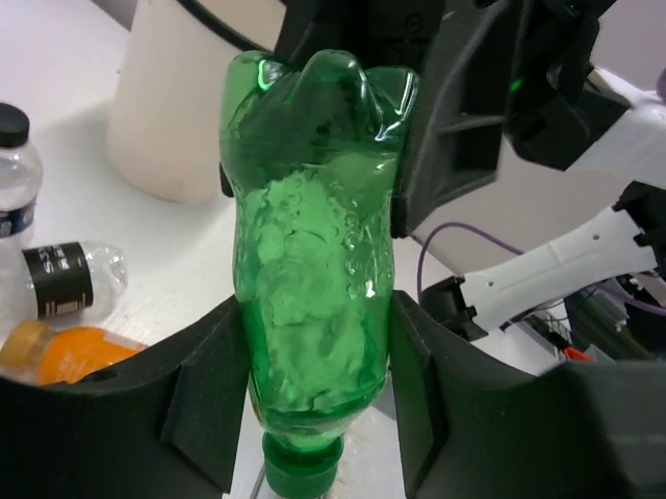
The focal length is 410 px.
The estimated depth of the green bottle at (x=312, y=269) from the camera is 115 millimetres.
From where the picture was taken, the orange bottle at (x=62, y=352) is about 314 millimetres away.
Of the bin at (x=178, y=95) and the dark label at (x=65, y=280), the camera is farther from the bin.
The spot at (x=95, y=41) has a depth from the camera of 610 millimetres.
The dark label at (x=65, y=280) and the green bottle at (x=312, y=269) sit about 316 millimetres from each other.
The z-distance from the camera to the spot at (x=249, y=234) is 118 millimetres.
